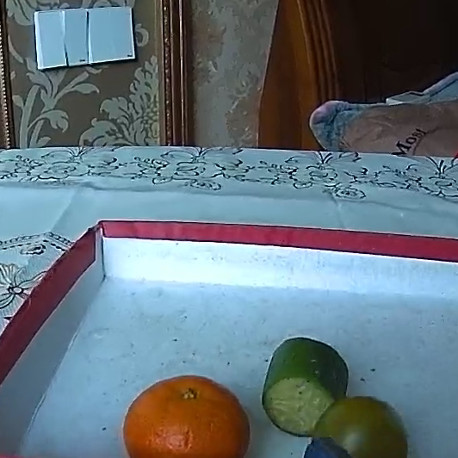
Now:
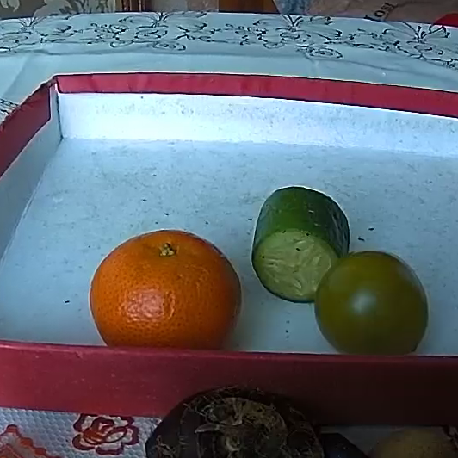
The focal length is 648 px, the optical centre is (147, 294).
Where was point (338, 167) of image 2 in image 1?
[350, 312]
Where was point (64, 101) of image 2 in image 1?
[108, 244]
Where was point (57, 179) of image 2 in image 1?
[99, 317]
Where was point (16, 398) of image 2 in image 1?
out of view
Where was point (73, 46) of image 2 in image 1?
[118, 181]
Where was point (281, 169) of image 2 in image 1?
[299, 314]
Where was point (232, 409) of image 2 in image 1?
out of view
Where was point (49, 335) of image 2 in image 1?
[87, 457]
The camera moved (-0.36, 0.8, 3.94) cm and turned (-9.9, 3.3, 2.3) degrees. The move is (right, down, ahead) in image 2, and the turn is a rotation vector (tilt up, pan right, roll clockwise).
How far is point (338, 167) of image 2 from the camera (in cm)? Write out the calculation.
In image 1: (350, 312)
Lens distortion: too large to triangulate
Depth ≈ 29.3 cm
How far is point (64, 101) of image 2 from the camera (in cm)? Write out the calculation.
In image 1: (108, 244)
Lens distortion: too large to triangulate
Depth ≈ 31.2 cm
